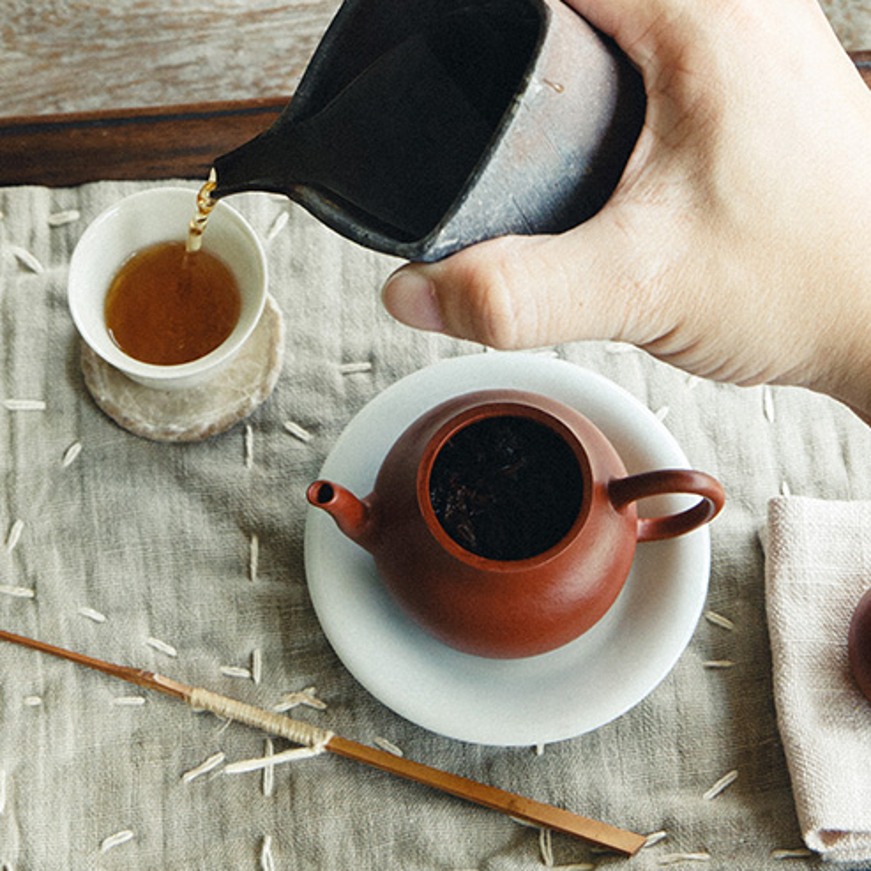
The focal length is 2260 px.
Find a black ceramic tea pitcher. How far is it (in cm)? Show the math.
Position in the image: (447, 110)
Opposite edges: (218, 161), (638, 71)
Apparent span = sqrt((638 - 218)**2 + (161 - 71)**2) = 430 px
Real span ~ 10.5 cm
Distance = focal length * real span / apparent span = 2260 * 10.5 / 430 = 55.2 cm
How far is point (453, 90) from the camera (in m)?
0.558
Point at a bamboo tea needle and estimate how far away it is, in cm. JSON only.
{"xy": [347, 749], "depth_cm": 63.8}
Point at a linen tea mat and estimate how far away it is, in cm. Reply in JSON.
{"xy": [257, 633], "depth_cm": 65.5}
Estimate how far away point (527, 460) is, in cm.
62.2
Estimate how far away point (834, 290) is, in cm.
58.0
